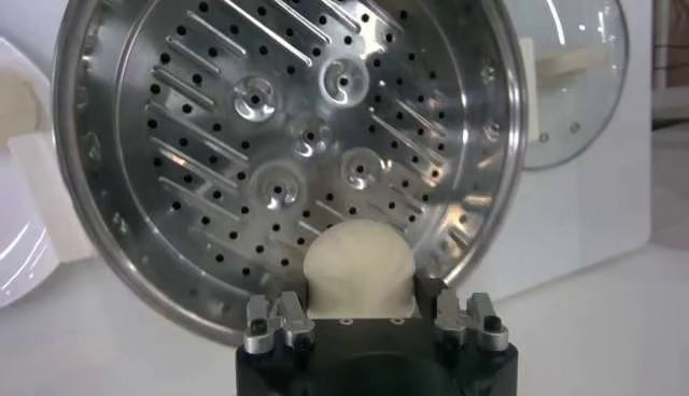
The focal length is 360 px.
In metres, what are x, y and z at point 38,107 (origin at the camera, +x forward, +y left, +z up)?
(0.346, 0.304, 0.096)

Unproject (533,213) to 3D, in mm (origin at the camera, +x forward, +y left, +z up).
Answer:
(540, -285, -14)

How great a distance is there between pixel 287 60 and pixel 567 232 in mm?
518

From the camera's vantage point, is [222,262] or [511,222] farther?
[511,222]

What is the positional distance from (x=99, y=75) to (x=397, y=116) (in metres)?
0.22

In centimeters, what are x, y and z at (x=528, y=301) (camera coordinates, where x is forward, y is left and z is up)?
(54.3, -27.9, -15.0)

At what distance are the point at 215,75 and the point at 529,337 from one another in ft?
1.61

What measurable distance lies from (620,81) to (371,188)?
1.538 ft

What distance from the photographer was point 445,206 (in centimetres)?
32.4

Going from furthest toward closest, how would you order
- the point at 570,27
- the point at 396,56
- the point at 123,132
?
the point at 570,27 > the point at 396,56 > the point at 123,132

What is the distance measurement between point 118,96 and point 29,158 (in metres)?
0.07

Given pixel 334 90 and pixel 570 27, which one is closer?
pixel 334 90

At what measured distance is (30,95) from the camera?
0.34m

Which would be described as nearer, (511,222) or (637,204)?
(511,222)

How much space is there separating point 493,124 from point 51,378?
0.55 m

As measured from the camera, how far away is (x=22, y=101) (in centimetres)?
34.4

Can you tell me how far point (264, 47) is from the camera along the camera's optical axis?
271 millimetres

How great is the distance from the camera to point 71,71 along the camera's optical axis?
0.18 metres

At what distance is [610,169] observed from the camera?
1.834 ft

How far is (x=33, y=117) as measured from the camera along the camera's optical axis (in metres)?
0.35

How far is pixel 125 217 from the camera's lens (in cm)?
24.4

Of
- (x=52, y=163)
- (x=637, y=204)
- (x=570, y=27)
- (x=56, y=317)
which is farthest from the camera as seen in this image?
(x=637, y=204)

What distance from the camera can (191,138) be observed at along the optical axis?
0.890ft
